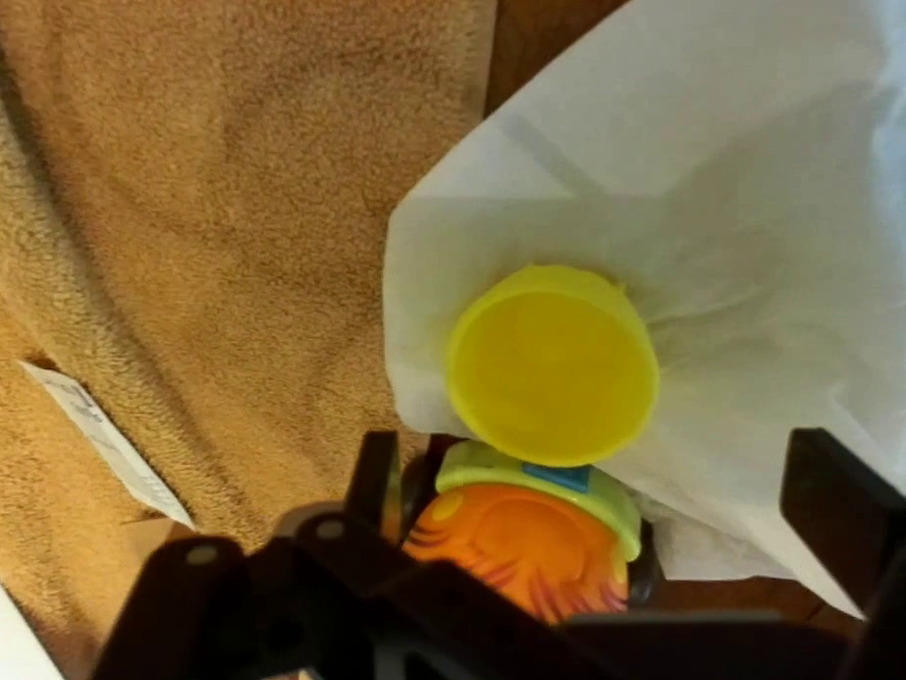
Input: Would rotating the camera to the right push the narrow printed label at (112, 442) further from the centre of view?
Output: yes
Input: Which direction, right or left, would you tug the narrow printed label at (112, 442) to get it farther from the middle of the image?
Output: left
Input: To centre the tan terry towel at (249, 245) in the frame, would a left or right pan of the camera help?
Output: left
